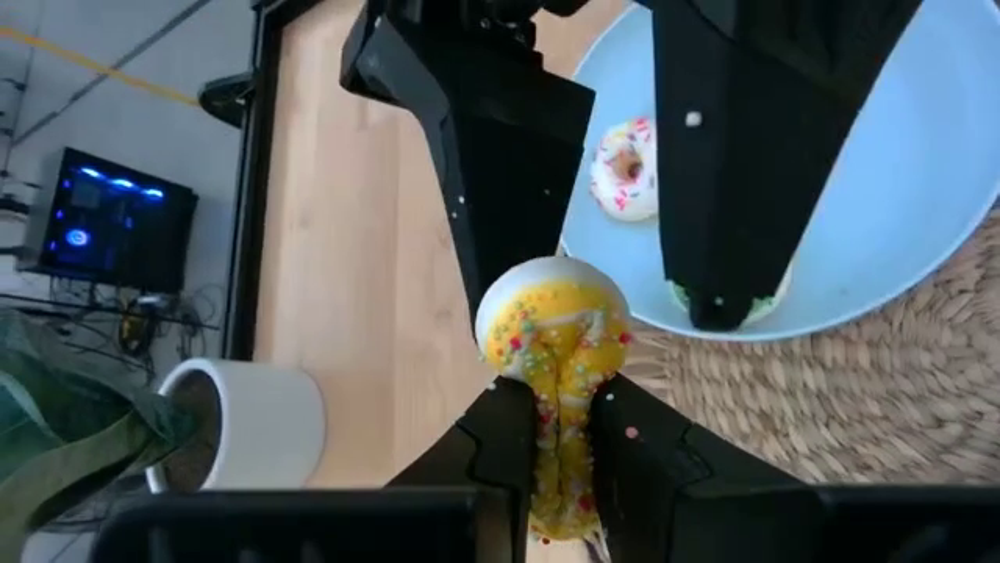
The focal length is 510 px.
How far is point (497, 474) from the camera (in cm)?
6.1
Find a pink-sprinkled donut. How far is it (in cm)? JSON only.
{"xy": [624, 166], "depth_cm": 24.4}
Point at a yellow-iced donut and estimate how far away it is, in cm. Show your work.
Position in the image: (557, 326)
Endpoints: (531, 531), (562, 256)
Span in pixels = √((562 − 531)² + (531 − 256)²) = 277 px
True span ≈ 5.1 cm
Distance from the camera = focal length × true span / span in pixels = 510 × 5.1 / 277 = 9.4 cm
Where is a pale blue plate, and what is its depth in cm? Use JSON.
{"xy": [922, 204], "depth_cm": 19.0}
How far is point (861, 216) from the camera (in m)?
0.20
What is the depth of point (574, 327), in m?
0.09
